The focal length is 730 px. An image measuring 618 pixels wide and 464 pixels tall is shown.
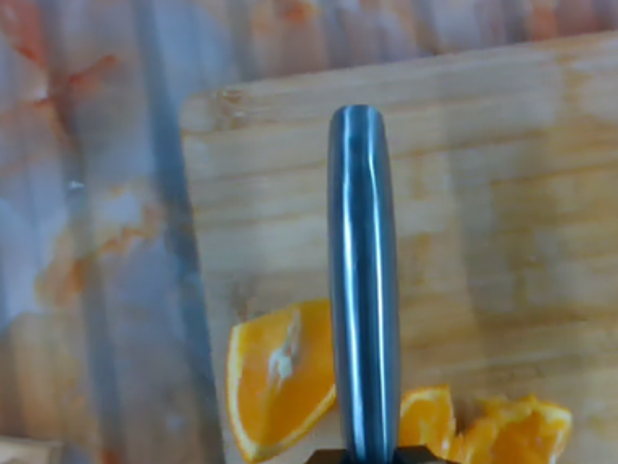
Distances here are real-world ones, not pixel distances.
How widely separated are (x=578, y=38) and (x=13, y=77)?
24.5 cm

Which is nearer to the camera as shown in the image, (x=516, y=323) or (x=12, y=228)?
(x=516, y=323)

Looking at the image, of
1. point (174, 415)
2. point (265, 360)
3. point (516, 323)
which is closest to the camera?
point (265, 360)

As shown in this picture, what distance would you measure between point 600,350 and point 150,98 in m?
0.223

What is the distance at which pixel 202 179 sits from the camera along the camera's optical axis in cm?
31.5

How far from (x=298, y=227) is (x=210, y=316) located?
5.2cm

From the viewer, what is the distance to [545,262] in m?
0.302

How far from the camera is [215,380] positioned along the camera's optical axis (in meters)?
0.314

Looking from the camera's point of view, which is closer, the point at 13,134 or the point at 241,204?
the point at 241,204

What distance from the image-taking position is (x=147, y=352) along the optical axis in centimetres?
32.5

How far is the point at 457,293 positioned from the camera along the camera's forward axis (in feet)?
0.994

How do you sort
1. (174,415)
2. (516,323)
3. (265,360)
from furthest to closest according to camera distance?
1. (174,415)
2. (516,323)
3. (265,360)

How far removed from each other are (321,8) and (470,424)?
192 millimetres

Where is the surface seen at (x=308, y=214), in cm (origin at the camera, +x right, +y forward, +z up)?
(0.0, 31.0, 0.7)

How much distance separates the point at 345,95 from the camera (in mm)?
316

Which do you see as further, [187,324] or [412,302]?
[187,324]

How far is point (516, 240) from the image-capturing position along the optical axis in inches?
11.96

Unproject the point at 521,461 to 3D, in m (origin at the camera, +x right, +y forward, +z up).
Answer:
(0.081, 0.271, -0.087)

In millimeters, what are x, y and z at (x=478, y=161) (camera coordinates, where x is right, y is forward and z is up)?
(72, 308, 30)

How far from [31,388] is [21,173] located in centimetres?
9.3

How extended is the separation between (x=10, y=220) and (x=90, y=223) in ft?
0.111

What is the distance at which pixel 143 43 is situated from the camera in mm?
337

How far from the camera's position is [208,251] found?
0.311 metres
